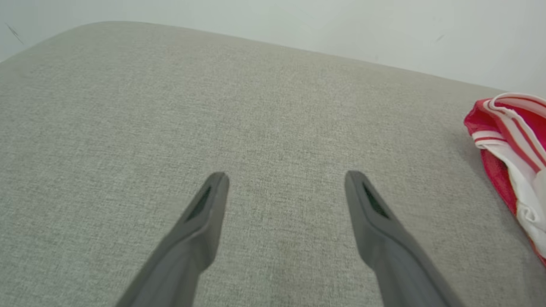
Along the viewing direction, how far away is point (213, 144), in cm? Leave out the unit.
21.9
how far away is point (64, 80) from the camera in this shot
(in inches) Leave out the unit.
10.6
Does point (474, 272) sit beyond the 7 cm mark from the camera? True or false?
True
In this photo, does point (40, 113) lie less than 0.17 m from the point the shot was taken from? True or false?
False
